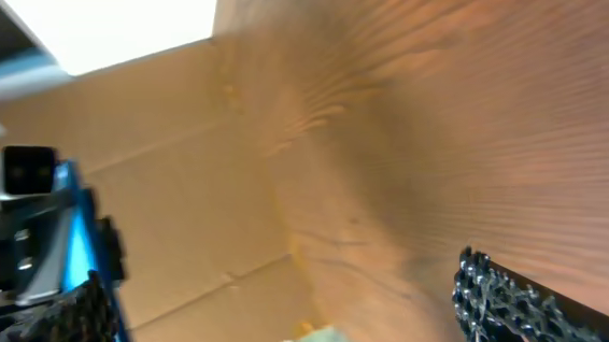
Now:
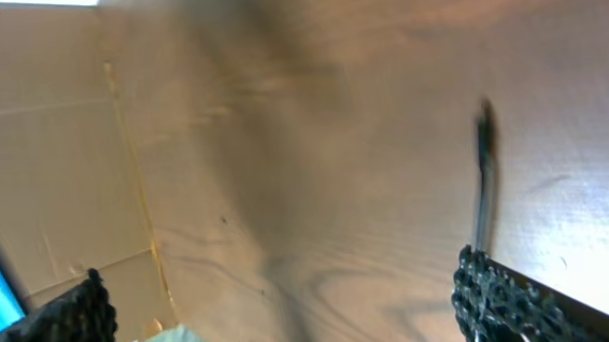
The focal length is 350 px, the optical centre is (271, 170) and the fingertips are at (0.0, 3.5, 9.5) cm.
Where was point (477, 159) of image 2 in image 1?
out of view
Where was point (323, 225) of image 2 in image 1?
[465, 221]
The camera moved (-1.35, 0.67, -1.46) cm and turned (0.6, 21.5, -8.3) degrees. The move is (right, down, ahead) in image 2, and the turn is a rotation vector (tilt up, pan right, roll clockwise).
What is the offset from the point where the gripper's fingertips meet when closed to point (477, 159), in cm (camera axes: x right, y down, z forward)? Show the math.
Same point in image 1: out of view, so can't triangulate
Depth ≈ 21.8 cm
Right of the camera ≈ 13.0 cm
Down from the camera ≈ -0.7 cm
Offset = (right, down, depth) - fingertips = (13.0, -0.7, 21.8) - (0.0, 3.5, 9.5) = (13.0, -4.2, 12.3) cm
Between the fingers? no
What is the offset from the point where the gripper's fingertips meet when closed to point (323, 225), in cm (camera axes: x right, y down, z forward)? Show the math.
Same point in image 1: (465, 221)
Lens distortion: small, but there's too little parallax to triangulate reliably
Depth ≈ 35.1 cm
Right of the camera = (x - centre x) × depth / focal length = (323 - 271) × 35.1 / 350 = 5.2 cm
Down from the camera = (y - centre y) × depth / focal length = (225 - 170) × 35.1 / 350 = 5.5 cm
Offset = (right, down, depth) - fingertips = (5.2, 5.5, 35.1) - (0.0, 3.5, 9.5) = (5.2, 2.0, 25.6) cm
Between the fingers? no
